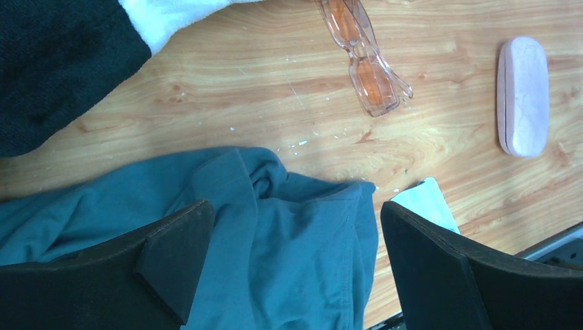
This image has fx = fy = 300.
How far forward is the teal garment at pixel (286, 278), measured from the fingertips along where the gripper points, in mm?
7 mm.
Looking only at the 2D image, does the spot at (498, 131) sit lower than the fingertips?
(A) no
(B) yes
(A)
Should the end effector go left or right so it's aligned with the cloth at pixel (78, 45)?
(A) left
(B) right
(A)
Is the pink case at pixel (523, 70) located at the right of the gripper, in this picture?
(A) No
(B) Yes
(B)
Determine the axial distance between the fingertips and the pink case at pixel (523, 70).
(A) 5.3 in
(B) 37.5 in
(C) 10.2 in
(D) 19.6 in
(C)
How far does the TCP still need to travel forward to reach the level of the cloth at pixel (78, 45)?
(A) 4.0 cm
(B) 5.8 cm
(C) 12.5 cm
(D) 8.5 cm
(B)
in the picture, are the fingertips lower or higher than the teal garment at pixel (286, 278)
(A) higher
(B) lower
(A)
